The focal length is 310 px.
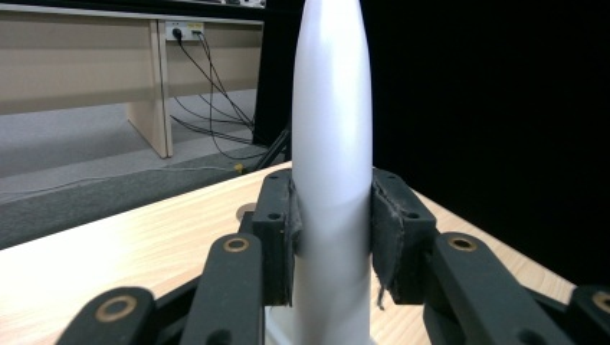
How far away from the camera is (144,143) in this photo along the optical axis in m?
1.710

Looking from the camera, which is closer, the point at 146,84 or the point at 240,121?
the point at 146,84

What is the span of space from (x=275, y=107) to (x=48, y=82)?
2.867 feet

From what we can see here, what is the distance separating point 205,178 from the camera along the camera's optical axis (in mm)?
1531

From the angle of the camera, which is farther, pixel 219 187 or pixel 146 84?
pixel 146 84

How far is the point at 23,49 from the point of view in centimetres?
107.3

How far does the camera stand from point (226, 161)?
1.680m

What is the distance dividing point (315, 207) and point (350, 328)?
3.8 centimetres

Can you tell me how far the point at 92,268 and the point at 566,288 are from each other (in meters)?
0.518

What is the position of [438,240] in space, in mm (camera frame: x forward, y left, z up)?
(70, -30, -15)

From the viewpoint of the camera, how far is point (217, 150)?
176.5 centimetres

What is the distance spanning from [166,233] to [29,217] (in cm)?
120.6

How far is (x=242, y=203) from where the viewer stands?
0.411 metres

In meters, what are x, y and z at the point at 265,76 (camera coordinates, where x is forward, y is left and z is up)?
(1.428, 0.182, 0.439)

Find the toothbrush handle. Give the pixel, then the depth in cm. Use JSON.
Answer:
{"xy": [333, 178], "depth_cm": 8.8}

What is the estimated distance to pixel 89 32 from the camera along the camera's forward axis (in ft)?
3.818

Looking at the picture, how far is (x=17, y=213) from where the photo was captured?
116.9 cm

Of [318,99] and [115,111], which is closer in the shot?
[318,99]
